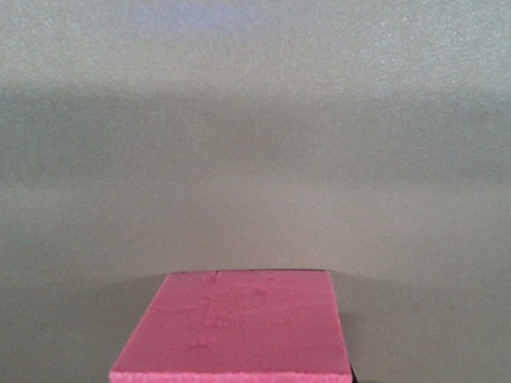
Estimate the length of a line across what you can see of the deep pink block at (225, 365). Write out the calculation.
True span ≈ 6.0 cm
Endpoints: (114, 365), (349, 365)
Span in the image = 349 - 114 = 235 px
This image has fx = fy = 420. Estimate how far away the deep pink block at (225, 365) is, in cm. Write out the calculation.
Distance = focal length * true span / span in the image = 420 * 6.0 / 235 = 10.7 cm
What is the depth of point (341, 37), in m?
0.14
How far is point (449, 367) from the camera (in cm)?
17.5
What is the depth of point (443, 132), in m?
0.15
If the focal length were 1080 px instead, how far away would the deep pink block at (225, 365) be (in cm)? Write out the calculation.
Distance = focal length * true span / span in the image = 1080 * 6.0 / 235 = 27.6 cm
